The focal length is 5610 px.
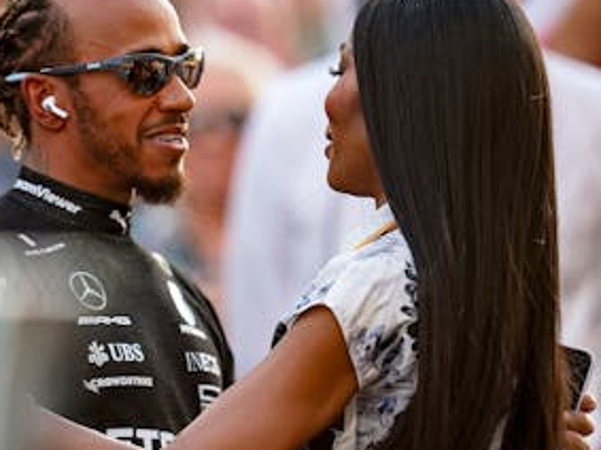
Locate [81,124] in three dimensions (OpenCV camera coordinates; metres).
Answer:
(-0.34, -0.16, 8.62)

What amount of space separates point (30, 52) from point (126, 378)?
2.19 feet

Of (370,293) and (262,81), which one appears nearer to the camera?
(370,293)

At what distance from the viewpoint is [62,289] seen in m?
8.28

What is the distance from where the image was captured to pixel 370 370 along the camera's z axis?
25.9ft

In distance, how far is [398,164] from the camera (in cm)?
798

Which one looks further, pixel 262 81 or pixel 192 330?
pixel 262 81

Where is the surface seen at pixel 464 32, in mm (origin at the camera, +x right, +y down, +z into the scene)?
(232, -273, 7980)

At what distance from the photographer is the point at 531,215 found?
806 centimetres

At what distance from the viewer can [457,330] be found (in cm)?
783

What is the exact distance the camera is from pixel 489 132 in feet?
26.1

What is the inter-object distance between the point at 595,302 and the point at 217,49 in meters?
3.92

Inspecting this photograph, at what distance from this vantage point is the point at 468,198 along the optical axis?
26.0 ft

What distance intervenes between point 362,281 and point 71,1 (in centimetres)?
98

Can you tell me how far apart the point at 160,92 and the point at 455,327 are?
977 millimetres

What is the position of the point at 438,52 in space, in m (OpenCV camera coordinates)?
(0.20, -0.25, 7.96)

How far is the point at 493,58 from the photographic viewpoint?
7981 millimetres

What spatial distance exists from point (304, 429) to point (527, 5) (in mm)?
7308

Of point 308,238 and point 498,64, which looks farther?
point 308,238

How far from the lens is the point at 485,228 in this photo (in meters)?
7.91

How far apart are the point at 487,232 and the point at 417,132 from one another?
176 mm

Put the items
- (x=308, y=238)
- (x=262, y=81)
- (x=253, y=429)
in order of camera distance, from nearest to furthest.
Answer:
1. (x=253, y=429)
2. (x=308, y=238)
3. (x=262, y=81)

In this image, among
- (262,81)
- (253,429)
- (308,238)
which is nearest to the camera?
(253,429)
